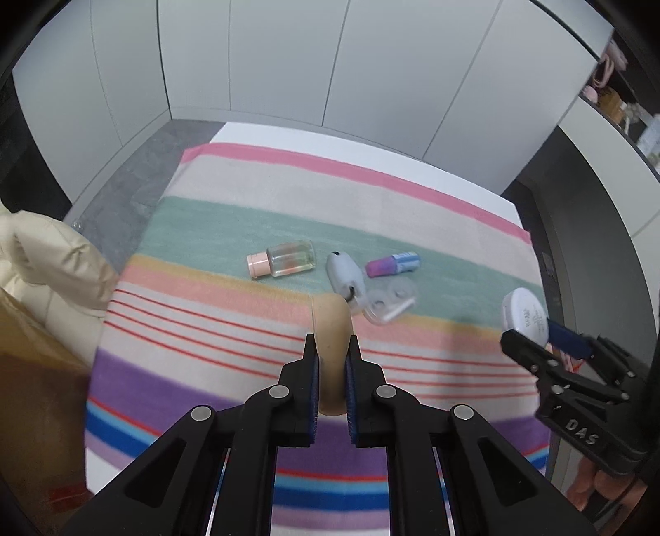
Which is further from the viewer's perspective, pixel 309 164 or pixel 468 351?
pixel 309 164

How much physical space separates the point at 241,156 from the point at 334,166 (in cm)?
12.6

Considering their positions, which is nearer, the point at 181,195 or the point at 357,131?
the point at 181,195

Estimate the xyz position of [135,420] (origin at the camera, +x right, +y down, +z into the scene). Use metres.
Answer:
(-0.170, 0.125, 0.148)

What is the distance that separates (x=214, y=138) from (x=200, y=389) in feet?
1.11

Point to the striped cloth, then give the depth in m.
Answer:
(231, 330), 0.203 m

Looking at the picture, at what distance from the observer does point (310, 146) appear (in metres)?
0.33

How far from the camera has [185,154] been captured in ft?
1.00

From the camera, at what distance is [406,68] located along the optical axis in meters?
0.64

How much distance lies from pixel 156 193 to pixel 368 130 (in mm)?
912

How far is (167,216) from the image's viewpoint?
240 millimetres

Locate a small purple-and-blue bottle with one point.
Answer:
(392, 264)

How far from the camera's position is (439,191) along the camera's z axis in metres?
0.33

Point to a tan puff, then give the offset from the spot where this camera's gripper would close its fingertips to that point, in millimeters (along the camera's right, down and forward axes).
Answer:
(330,325), offset (1, -14, -22)

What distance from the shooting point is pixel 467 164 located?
3.003 feet

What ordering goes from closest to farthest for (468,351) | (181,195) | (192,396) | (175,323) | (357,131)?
(192,396) < (175,323) < (468,351) < (181,195) < (357,131)

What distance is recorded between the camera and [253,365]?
0.19m

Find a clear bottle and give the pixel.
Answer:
(289,257)

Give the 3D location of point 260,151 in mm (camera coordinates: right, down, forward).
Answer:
(-92, -174, 307)

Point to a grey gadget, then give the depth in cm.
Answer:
[344, 274], 20.9 cm

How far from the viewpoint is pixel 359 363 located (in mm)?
92

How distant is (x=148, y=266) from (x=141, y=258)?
0.053ft
